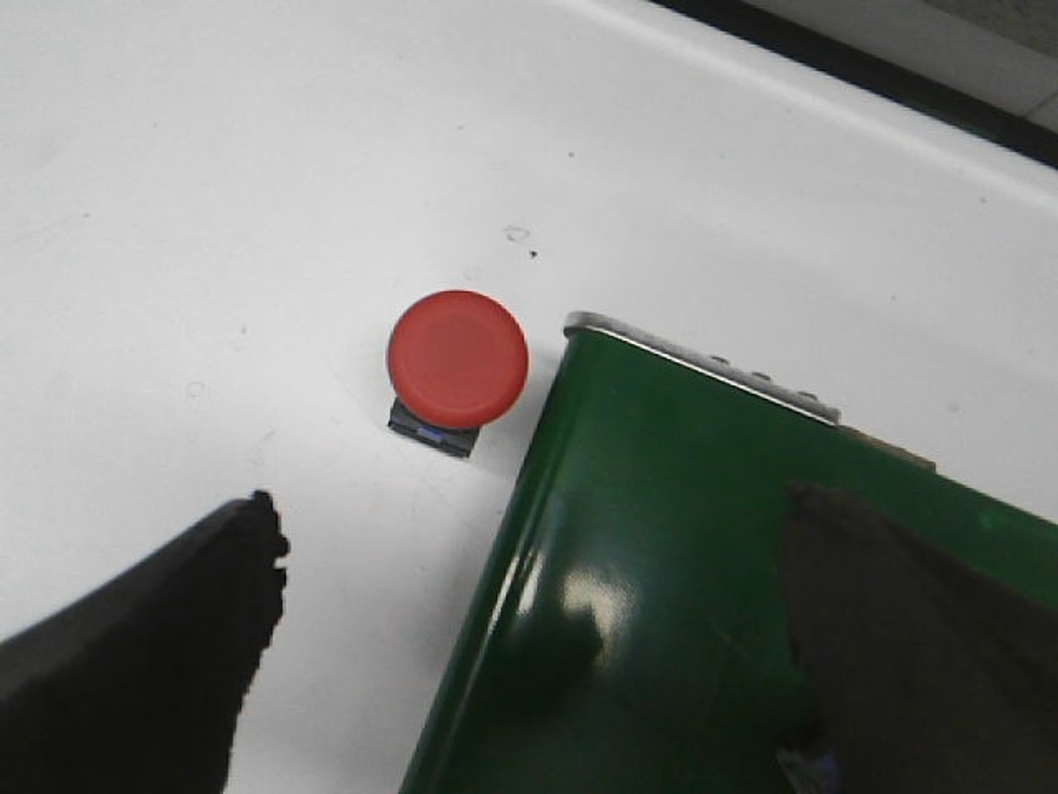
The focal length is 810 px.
would the red button at (x=457, y=359) be more than 20 millimeters across
Yes

